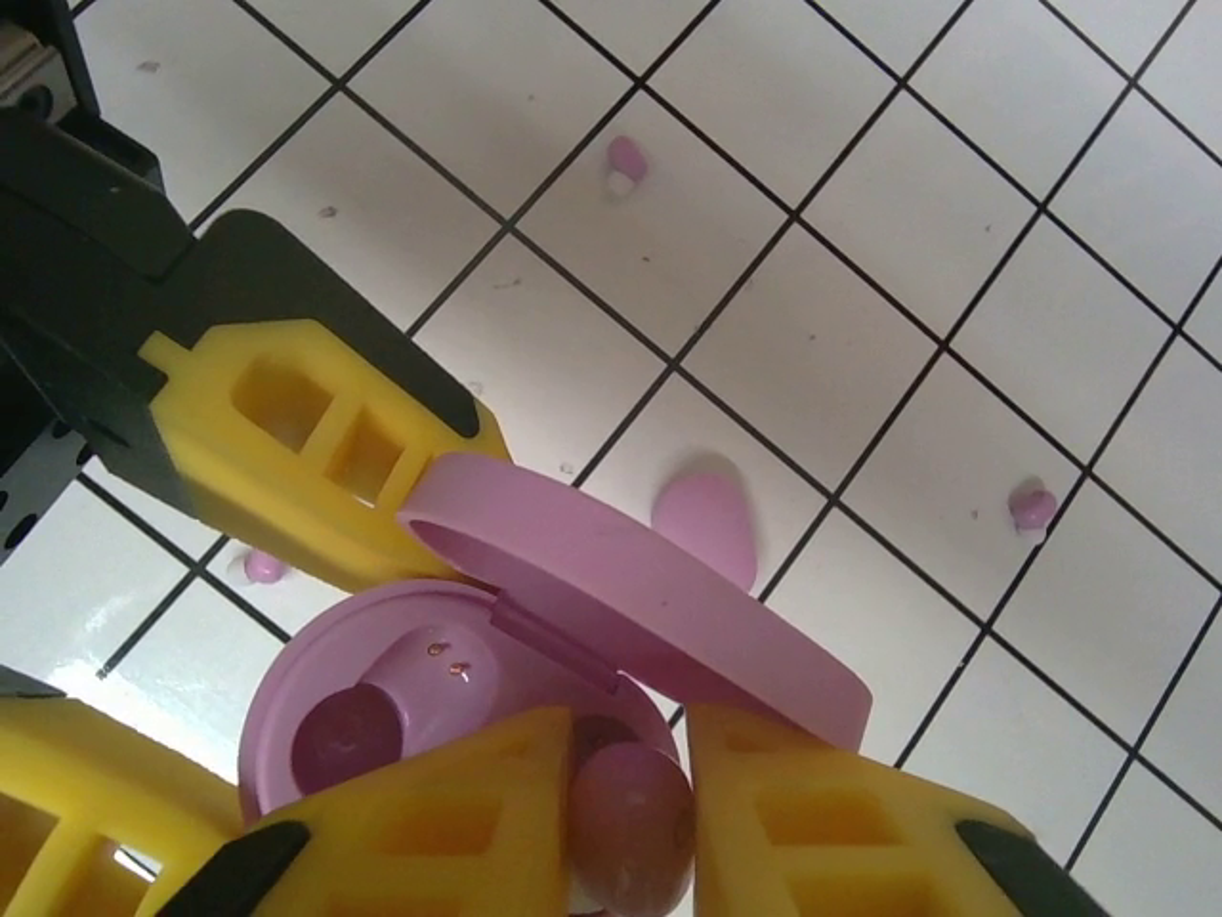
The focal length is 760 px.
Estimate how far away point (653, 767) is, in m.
0.084
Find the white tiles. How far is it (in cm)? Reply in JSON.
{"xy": [917, 230], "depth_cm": 38.3}
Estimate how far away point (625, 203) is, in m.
0.358
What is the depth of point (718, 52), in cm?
37.6
